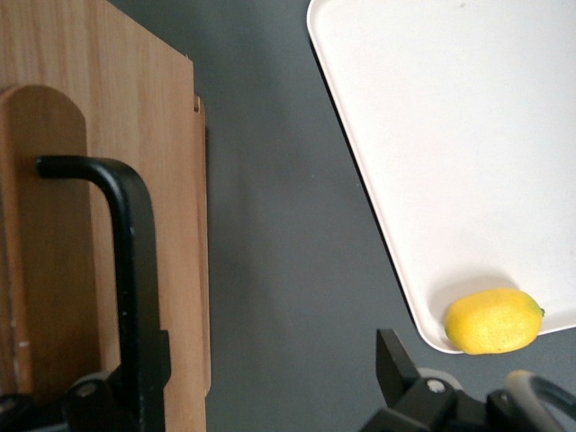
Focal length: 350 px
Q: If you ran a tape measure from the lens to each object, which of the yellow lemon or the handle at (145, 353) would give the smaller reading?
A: The handle.
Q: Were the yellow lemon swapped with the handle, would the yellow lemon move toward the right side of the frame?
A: No.
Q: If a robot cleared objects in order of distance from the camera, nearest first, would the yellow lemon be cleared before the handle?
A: No.
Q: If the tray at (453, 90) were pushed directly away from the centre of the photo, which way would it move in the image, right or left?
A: Right.
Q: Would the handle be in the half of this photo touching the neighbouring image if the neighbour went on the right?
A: No.
